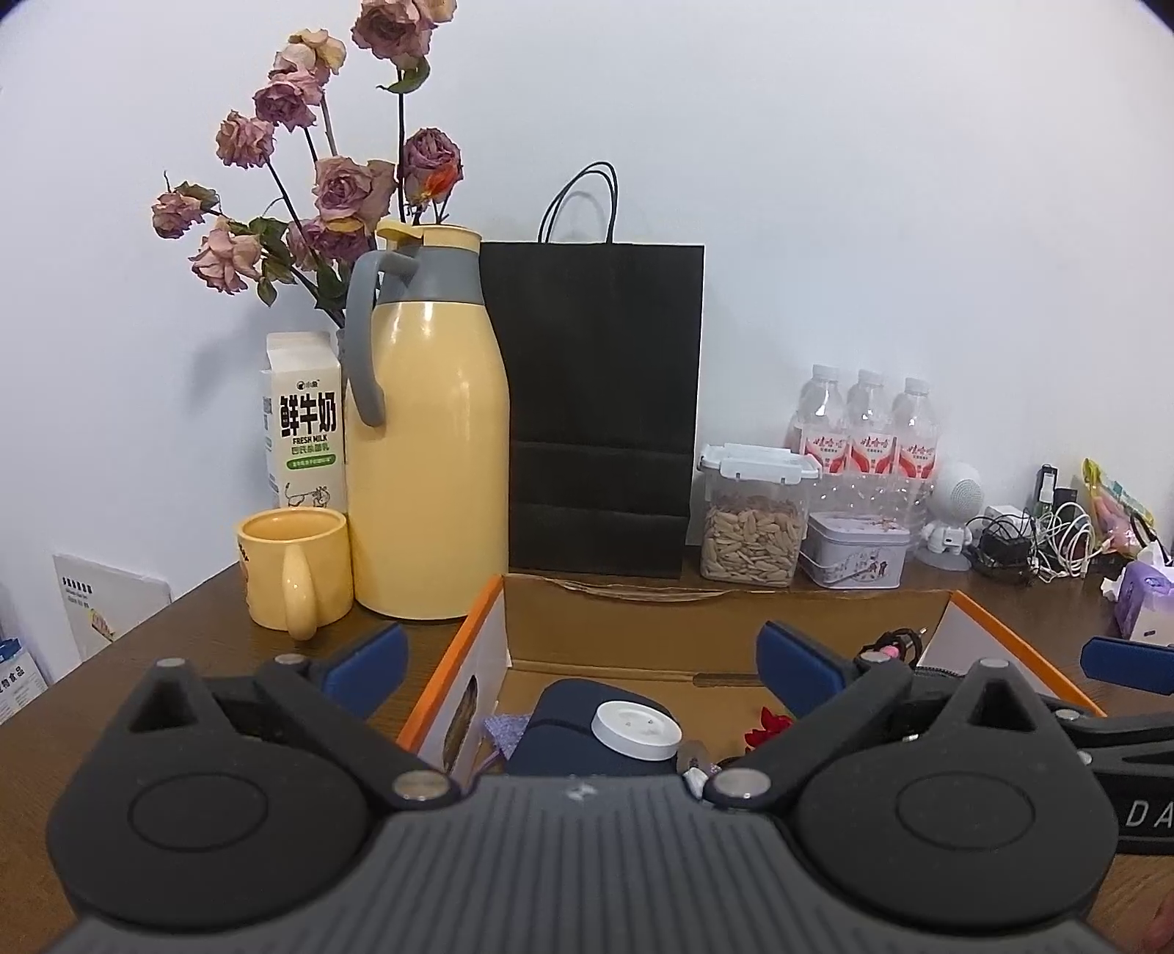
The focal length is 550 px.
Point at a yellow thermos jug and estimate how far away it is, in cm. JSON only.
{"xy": [425, 441], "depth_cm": 39.4}
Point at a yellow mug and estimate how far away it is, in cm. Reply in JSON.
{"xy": [293, 569], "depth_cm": 34.3}
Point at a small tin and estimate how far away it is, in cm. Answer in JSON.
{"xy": [855, 551], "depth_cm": 51.0}
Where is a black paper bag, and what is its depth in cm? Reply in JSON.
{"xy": [602, 412], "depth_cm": 52.4}
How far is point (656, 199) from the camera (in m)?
0.571
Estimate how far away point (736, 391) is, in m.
0.618
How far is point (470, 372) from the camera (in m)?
0.405
